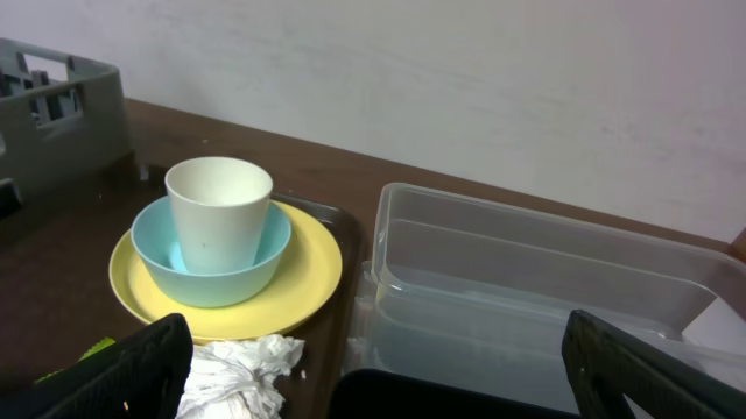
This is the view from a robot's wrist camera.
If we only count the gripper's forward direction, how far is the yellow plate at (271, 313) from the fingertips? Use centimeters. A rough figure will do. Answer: 16 cm forward.
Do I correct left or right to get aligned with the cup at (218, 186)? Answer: Left, judging by the image.
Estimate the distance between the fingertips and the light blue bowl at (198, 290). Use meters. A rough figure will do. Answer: approx 0.22 m
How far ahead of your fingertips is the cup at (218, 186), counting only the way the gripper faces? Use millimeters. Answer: It's 212 mm.
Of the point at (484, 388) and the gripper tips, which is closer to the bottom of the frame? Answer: The point at (484, 388) is closer to the bottom edge than the gripper tips.
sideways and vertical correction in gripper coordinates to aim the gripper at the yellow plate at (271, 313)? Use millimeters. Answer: Shift 77 mm to the left and 123 mm down.
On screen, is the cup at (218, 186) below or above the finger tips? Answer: The cup at (218, 186) appears above the finger tips in the photo.
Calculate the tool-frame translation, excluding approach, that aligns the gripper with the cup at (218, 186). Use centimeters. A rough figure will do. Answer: The alignment correction needed for the cup at (218, 186) in the tool frame is 12 cm to the left and 4 cm down.
